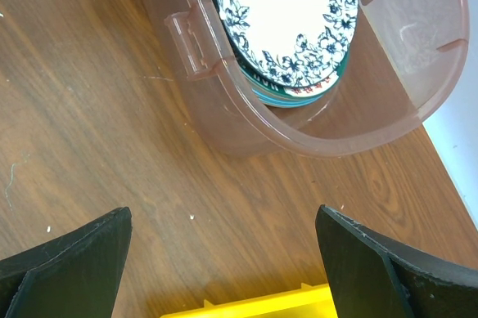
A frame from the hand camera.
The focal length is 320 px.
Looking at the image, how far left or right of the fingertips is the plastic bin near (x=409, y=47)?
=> Right 22.3 cm.
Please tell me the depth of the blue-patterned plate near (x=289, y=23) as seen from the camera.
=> 39.2 cm.
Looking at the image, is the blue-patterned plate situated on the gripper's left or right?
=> Right.
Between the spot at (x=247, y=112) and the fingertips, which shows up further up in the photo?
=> The spot at (x=247, y=112).
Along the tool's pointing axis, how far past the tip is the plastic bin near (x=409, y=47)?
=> 28.3 cm.
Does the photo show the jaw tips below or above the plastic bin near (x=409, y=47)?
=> Below.
